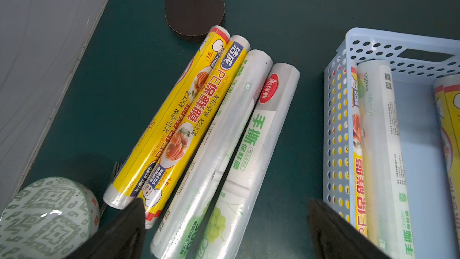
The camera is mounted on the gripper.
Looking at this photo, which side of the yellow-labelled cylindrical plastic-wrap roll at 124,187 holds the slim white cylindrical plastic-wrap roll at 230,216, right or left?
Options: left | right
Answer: right
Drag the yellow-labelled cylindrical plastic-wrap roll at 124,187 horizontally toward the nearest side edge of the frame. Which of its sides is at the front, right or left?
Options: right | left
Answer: left
